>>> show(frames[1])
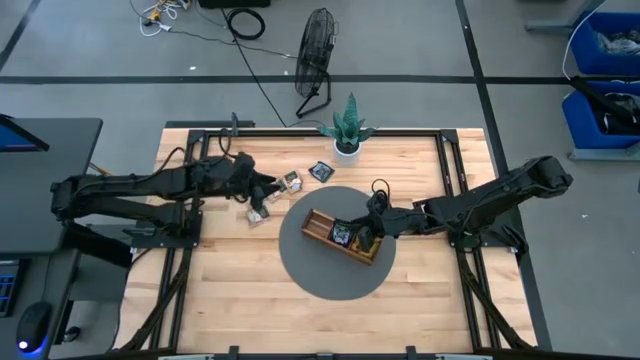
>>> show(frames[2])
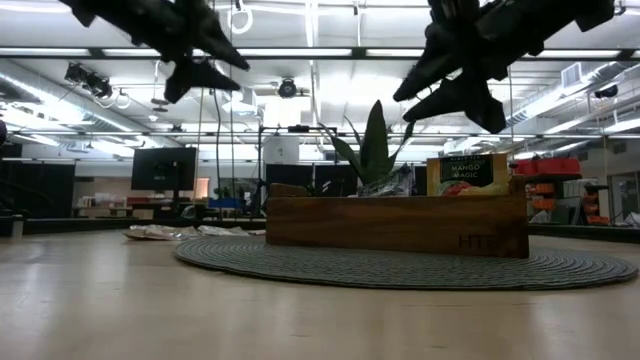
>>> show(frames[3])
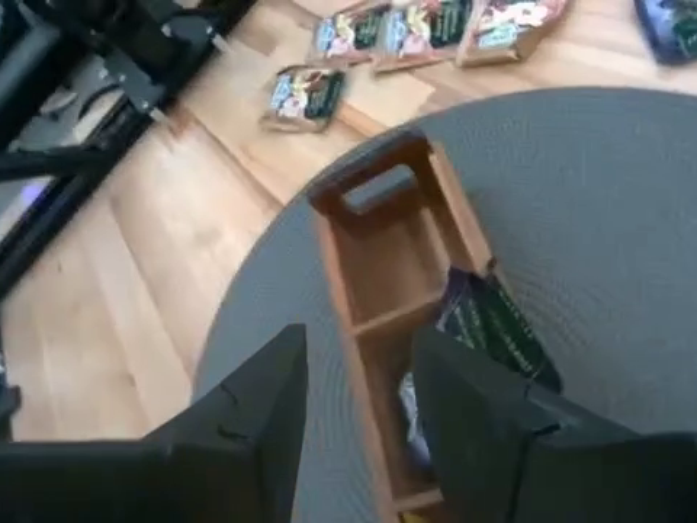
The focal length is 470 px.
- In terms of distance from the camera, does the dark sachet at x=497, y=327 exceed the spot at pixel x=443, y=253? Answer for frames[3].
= No.
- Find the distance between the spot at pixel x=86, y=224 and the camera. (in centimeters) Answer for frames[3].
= 51
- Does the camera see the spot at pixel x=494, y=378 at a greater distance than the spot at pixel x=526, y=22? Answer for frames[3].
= No.
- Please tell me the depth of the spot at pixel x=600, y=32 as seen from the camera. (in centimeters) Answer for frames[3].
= 29
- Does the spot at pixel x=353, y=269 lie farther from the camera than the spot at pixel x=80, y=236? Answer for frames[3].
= No.
